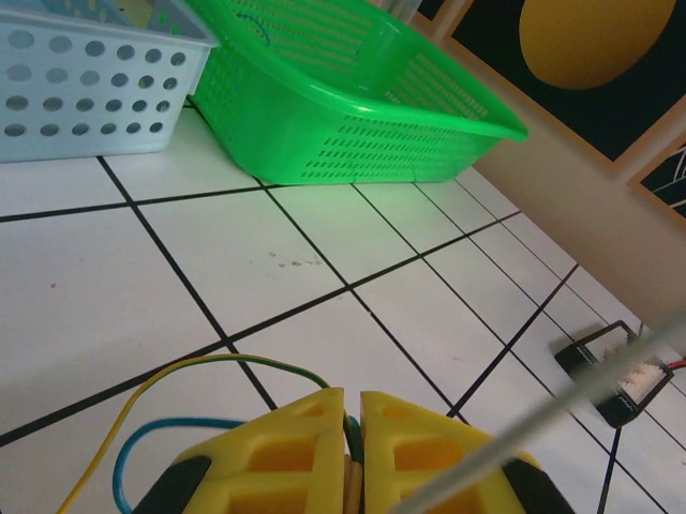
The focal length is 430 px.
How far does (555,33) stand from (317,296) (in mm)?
551

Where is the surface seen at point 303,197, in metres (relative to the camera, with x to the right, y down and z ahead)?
(-0.029, -0.048, 0.332)

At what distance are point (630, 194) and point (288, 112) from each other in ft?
1.684

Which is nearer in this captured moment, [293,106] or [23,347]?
[23,347]

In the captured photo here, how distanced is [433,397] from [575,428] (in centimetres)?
12.8

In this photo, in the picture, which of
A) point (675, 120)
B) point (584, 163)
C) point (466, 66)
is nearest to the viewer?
point (675, 120)

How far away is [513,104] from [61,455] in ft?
2.184

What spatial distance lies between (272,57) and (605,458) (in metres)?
0.339

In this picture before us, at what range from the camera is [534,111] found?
0.610 metres

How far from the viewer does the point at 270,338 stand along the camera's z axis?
0.223 m

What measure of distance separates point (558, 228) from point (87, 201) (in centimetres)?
59.8

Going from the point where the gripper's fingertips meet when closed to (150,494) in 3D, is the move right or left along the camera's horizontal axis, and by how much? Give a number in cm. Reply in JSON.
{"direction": "left", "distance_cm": 2.7}

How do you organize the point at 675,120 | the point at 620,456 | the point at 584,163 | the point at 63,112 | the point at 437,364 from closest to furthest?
the point at 63,112
the point at 437,364
the point at 620,456
the point at 675,120
the point at 584,163

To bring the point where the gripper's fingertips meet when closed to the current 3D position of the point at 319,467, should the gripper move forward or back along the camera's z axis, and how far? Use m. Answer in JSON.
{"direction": "back", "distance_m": 0.031}

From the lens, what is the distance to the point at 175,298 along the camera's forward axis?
21.1cm

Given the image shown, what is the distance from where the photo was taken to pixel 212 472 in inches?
2.38

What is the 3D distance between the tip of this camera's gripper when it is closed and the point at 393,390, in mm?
155

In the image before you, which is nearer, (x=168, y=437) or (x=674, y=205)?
(x=168, y=437)

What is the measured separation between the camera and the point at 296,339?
0.759 ft

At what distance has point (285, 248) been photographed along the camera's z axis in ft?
0.915

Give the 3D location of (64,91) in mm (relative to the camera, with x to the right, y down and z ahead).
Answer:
(-134, -81, 203)

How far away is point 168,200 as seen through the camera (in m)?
0.256

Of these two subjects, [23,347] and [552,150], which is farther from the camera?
[552,150]

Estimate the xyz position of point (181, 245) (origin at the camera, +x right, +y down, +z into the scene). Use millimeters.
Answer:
(-89, -8, 237)

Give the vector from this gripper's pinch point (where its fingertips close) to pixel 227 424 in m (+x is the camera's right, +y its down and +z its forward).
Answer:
(-0.050, 0.036, 0.087)

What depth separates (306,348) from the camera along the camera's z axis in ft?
0.755

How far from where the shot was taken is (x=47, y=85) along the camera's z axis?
195 millimetres
